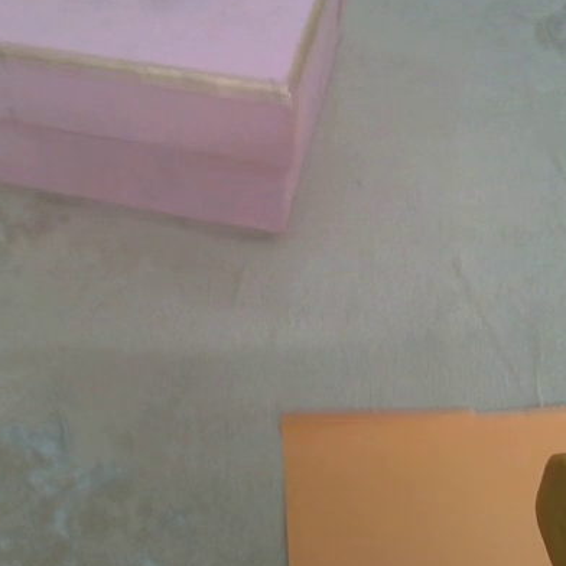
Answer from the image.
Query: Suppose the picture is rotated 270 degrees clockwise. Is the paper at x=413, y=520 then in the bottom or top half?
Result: top
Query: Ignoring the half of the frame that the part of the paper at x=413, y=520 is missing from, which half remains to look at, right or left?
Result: right
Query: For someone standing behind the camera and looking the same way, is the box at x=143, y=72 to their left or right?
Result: left
